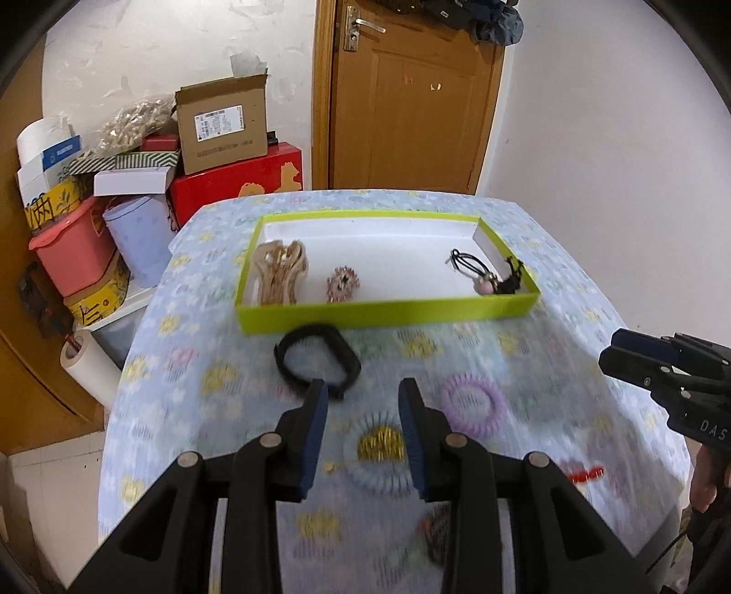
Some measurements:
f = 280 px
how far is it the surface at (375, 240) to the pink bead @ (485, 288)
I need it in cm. Estimated: 13.9cm.
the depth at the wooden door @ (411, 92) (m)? 0.812m.
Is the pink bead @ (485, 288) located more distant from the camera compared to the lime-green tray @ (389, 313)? Yes.
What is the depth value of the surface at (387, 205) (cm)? I'd estimate 40.2cm.
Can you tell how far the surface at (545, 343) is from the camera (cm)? Its depth is about 23.4cm.
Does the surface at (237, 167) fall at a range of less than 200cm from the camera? Yes.
